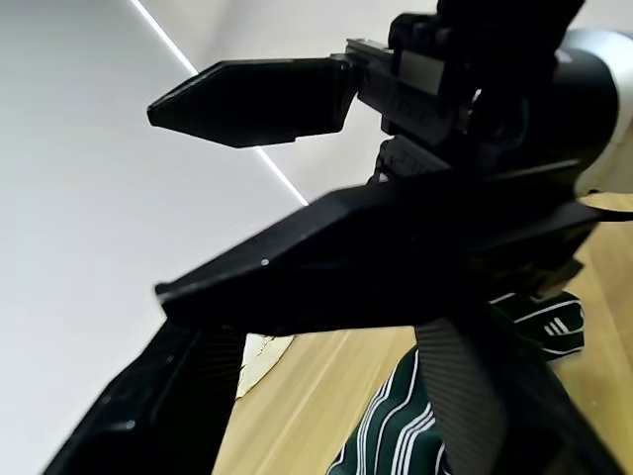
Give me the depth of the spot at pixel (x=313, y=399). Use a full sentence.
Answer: The estimated depth of the spot at pixel (x=313, y=399) from the camera is 41.5 cm.
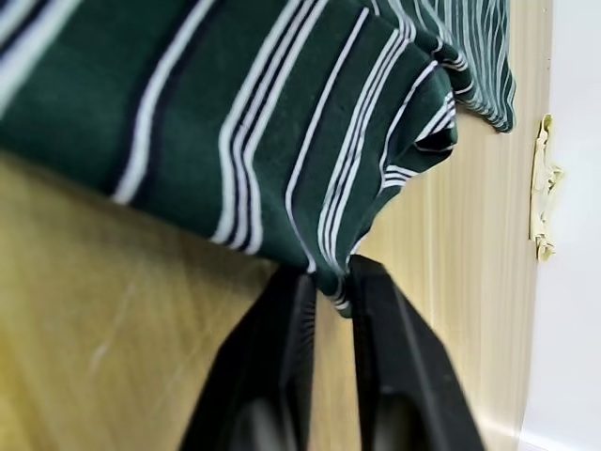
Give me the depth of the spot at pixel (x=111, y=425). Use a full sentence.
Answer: The estimated depth of the spot at pixel (x=111, y=425) from the camera is 6.8 cm.
